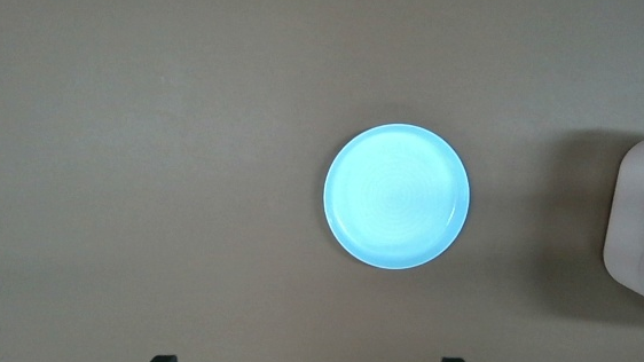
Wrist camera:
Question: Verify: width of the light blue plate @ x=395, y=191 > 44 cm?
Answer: no

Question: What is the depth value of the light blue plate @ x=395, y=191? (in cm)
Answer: 58 cm

